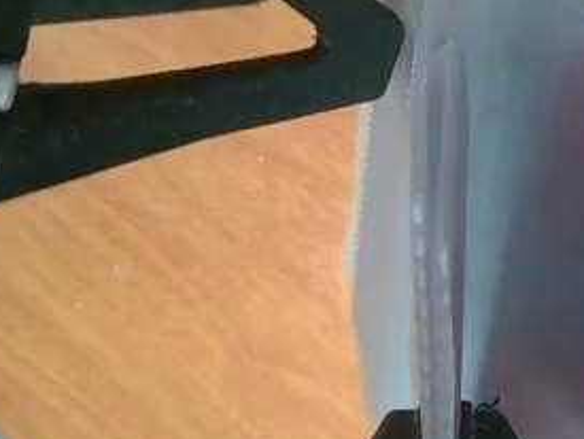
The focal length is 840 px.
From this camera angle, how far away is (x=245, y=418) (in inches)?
10.36

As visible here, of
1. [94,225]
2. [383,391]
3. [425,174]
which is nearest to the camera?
[425,174]

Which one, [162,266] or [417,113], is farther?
[162,266]

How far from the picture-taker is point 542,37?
180 millimetres

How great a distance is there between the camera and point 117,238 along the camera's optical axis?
0.279 meters

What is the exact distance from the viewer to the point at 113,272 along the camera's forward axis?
28.4cm

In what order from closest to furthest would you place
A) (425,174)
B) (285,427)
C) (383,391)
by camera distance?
(425,174)
(383,391)
(285,427)

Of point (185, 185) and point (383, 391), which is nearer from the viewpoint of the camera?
point (383, 391)

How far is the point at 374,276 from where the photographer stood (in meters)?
0.222

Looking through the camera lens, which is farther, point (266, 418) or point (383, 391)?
point (266, 418)

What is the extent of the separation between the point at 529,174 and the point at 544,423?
0.201ft

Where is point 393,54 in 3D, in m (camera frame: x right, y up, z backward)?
(0.018, 0.029, -0.146)

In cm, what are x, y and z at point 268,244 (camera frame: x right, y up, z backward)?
(-0.6, -0.7, -24.3)

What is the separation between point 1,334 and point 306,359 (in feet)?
0.447

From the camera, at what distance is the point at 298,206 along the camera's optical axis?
23.4 centimetres

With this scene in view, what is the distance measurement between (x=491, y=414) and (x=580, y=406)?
11.9 cm

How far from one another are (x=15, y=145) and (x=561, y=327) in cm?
12.9

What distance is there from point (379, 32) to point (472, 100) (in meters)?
0.059

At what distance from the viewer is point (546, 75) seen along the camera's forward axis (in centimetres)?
18.1

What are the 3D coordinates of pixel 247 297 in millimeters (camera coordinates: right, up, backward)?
(-12, -23, -252)

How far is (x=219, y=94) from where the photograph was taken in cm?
13.2

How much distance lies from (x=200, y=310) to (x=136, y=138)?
142 millimetres

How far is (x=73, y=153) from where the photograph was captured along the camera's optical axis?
12.3 cm
